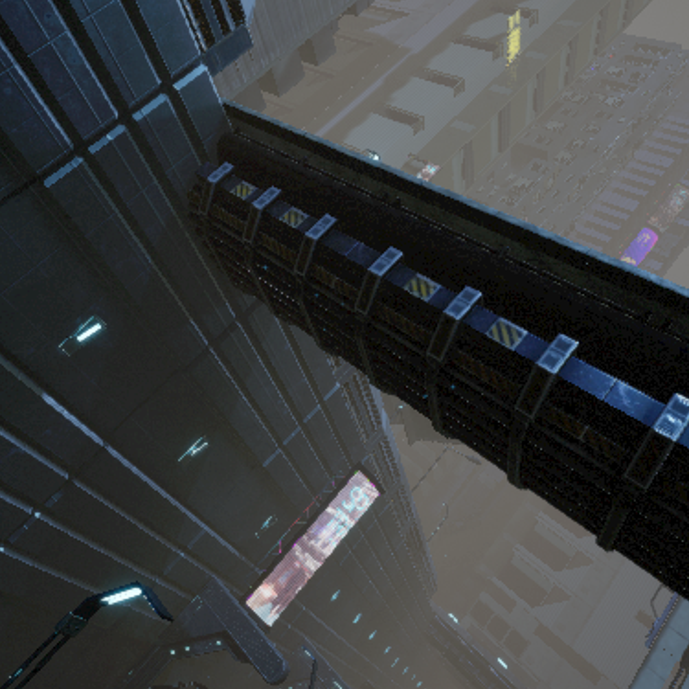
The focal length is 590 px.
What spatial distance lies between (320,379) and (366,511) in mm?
11308

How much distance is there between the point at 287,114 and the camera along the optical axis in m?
54.0

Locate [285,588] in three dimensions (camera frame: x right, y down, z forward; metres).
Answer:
(-2.39, 9.34, 24.08)

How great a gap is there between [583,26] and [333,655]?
193 ft

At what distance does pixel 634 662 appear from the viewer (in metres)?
83.5

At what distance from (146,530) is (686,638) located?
2217cm

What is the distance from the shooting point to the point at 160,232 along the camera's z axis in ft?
36.4

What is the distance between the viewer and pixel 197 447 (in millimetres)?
15804

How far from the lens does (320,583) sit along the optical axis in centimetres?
2869

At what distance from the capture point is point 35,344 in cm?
1057

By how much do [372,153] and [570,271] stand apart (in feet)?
48.6

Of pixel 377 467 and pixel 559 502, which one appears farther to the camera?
pixel 377 467

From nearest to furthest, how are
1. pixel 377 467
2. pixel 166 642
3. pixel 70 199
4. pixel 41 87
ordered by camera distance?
pixel 41 87 → pixel 70 199 → pixel 166 642 → pixel 377 467

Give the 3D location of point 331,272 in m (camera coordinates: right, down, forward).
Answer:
(-0.23, -1.20, 9.54)

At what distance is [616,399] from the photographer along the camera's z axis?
23.2ft

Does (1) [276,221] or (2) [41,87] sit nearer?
(2) [41,87]

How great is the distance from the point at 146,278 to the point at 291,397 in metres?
7.52

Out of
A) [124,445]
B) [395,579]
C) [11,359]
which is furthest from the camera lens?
[395,579]

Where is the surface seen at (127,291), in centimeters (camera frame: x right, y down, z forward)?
(-430, -107, 1126)

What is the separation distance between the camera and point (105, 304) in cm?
1128

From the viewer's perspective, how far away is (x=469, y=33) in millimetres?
55230

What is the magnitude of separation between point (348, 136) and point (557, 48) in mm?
23605
